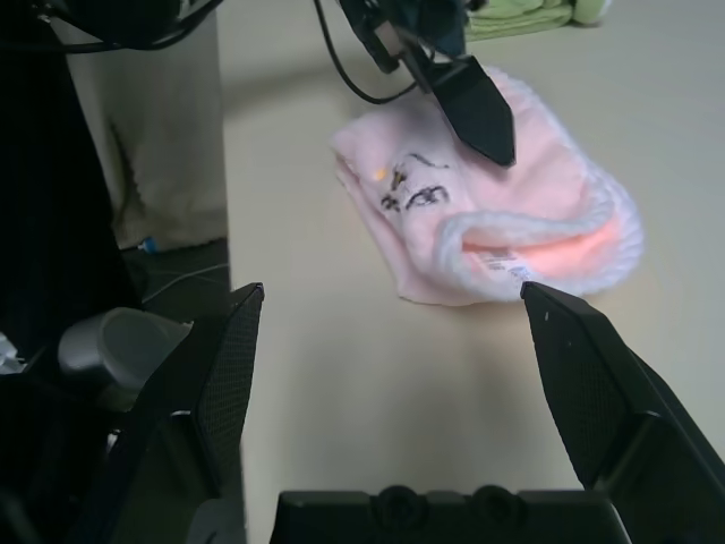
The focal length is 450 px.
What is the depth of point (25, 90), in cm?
57.7
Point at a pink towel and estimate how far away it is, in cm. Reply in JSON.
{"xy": [465, 227], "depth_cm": 20.8}
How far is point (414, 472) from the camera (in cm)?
18.6
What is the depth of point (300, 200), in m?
0.318
